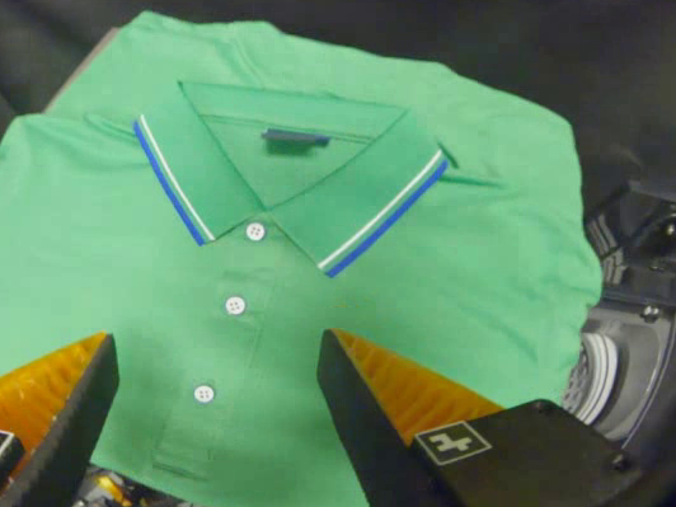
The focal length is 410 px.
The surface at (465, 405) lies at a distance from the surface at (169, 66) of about 26.2 centimeters.
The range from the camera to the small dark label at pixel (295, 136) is 19.6 centimeters.
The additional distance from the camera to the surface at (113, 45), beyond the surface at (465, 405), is 12.0 centimeters.
